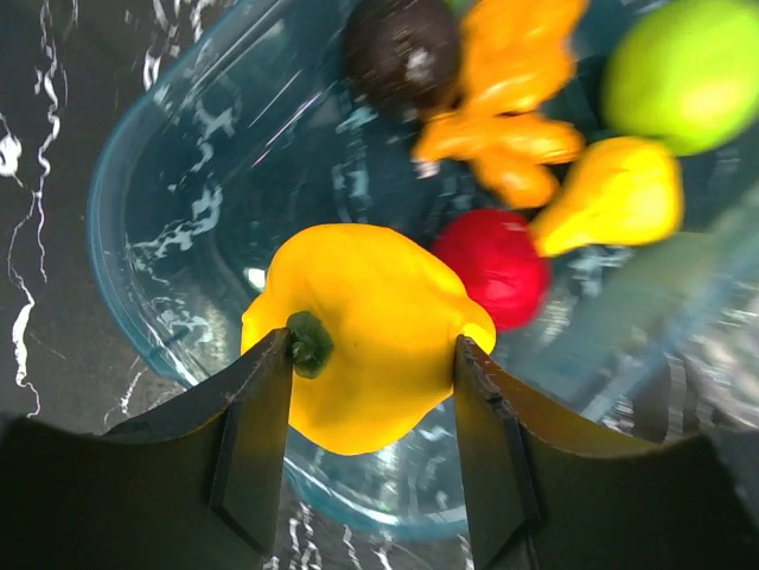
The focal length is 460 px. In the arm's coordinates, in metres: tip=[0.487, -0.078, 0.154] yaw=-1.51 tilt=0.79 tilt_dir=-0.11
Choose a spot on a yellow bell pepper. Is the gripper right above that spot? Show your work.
Yellow bell pepper: pixel (368, 325)
Going straight down, the gripper lands at: (375, 349)
Gap right in the image ≈ -0.003 m
Gap up in the image ≈ 0.009 m
Image right, in the arm's axes = (cos(yaw), sin(yaw)) = (cos(-1.51), sin(-1.51)) = (0.061, -0.998)
Image up, in the arm's axes = (-sin(yaw), cos(yaw)) = (0.998, 0.061)
Move = gap right × image right + gap up × image up = -0.003 × (0.061, -0.998) + 0.009 × (0.998, 0.061) = (0.009, 0.004) m
Target = tip + move = (0.487, -0.078) + (0.009, 0.004) = (0.496, -0.074) m
Length of the move = √(0.009² + 0.004²) = 0.010 m
Lined up (within 0.02 m)? 0.010 < 0.02, so yes
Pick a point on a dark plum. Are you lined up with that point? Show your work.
Dark plum: pixel (404, 46)
Going straight down, the gripper lands at: (375, 349)
Gap right in the image ≈ 0.025 m
Gap up in the image ≈ 0.129 m
Image right, in the arm's axes = (cos(yaw), sin(yaw)) = (cos(-1.51), sin(-1.51)) = (0.061, -0.998)
Image up, in the arm's axes = (-sin(yaw), cos(yaw)) = (0.998, 0.061)
Move = gap right × image right + gap up × image up = 0.025 × (0.061, -0.998) + 0.129 × (0.998, 0.061) = (0.130, -0.017) m
Target = tip + move = (0.487, -0.078) + (0.130, -0.017) = (0.617, -0.095) m
Length of the move = √(0.130² + (-0.017)²) = 0.131 m
Lined up (within 0.02 m)? 0.131 ≥ 0.02, so no
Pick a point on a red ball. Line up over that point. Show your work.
Red ball: pixel (498, 268)
Going straight down, the gripper lands at: (375, 349)
Gap right in the image ≈ 0.075 m
Gap up in the image ≈ 0.024 m
Image right, in the arm's axes = (cos(yaw), sin(yaw)) = (cos(-1.51), sin(-1.51)) = (0.061, -0.998)
Image up, in the arm's axes = (-sin(yaw), cos(yaw)) = (0.998, 0.061)
Move = gap right × image right + gap up × image up = 0.075 × (0.061, -0.998) + 0.024 × (0.998, 0.061) = (0.029, -0.073) m
Target = tip + move = (0.487, -0.078) + (0.029, -0.073) = (0.516, -0.151) m
Length of the move = √(0.029² + (-0.073)²) = 0.079 m
Lined up to begin with (within 0.02 m)? 0.079 ≥ 0.02, so no
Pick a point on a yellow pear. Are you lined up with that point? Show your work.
Yellow pear: pixel (612, 196)
Going straight down, the gripper lands at: (375, 349)
Gap right in the image ≈ 0.143 m
Gap up in the image ≈ 0.062 m
Image right, in the arm's axes = (cos(yaw), sin(yaw)) = (cos(-1.51), sin(-1.51)) = (0.061, -0.998)
Image up, in the arm's axes = (-sin(yaw), cos(yaw)) = (0.998, 0.061)
Move = gap right × image right + gap up × image up = 0.143 × (0.061, -0.998) + 0.062 × (0.998, 0.061) = (0.071, -0.139) m
Target = tip + move = (0.487, -0.078) + (0.071, -0.139) = (0.558, -0.217) m
Length of the move = √(0.071² + (-0.139)²) = 0.156 m
Lined up (within 0.02 m)? 0.156 ≥ 0.02, so no
